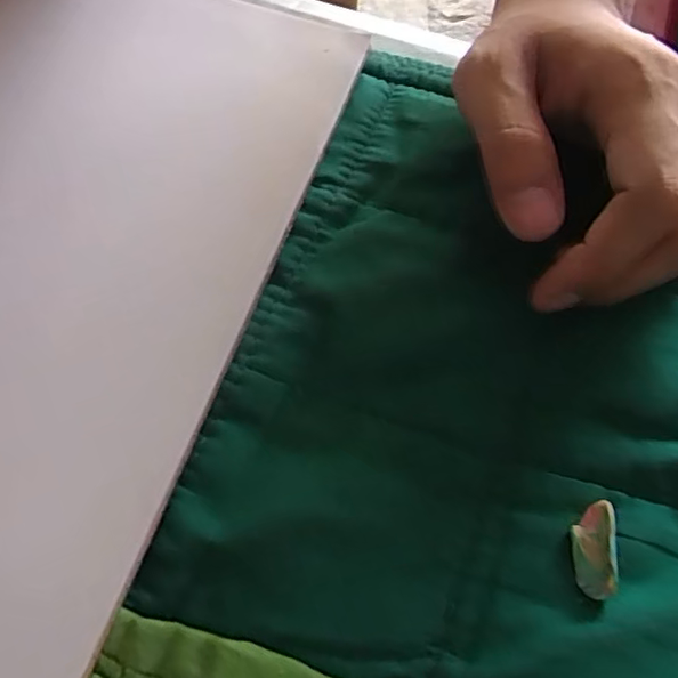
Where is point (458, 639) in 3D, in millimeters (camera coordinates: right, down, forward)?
(34, 85, 185)

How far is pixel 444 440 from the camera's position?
0.697 feet

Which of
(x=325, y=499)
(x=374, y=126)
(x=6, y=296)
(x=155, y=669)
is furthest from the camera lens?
(x=374, y=126)

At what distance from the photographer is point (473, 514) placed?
0.203 m

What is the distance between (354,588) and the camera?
19.2 centimetres

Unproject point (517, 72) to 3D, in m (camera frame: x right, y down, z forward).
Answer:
(0.057, -0.085, 0.211)

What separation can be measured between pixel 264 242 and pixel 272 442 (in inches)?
2.84

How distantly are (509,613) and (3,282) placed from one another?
7.66 inches

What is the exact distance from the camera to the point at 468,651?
18.3 cm

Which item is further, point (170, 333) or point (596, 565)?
point (170, 333)

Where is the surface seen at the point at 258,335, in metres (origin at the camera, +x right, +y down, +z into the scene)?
(-0.028, -0.001, 0.230)

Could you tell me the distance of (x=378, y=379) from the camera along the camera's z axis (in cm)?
22.2

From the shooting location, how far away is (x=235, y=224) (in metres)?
0.240

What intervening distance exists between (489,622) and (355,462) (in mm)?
60

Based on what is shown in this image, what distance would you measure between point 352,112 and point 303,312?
0.096 metres

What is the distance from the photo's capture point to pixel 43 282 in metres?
0.228

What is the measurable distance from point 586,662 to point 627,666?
0.011 meters

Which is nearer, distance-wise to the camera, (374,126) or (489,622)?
(489,622)

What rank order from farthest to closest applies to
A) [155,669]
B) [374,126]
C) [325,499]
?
[374,126], [325,499], [155,669]

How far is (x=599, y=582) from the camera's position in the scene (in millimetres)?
187

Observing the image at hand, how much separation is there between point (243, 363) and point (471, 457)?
8.2 cm

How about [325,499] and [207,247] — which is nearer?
[325,499]

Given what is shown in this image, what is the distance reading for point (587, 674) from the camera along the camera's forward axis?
177 mm
